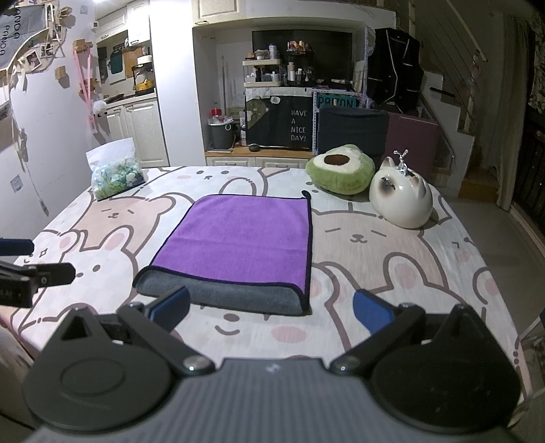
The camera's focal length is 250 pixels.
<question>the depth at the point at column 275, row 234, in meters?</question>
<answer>0.507 m</answer>
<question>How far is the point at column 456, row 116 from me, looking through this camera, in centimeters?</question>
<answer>165.3 cm</answer>
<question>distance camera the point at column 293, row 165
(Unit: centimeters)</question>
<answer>226.7 cm</answer>
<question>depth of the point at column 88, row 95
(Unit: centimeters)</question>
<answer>87.1 cm</answer>
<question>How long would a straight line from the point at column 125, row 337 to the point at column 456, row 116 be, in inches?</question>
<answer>100.6 in</answer>
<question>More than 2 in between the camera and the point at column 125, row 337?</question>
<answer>yep</answer>
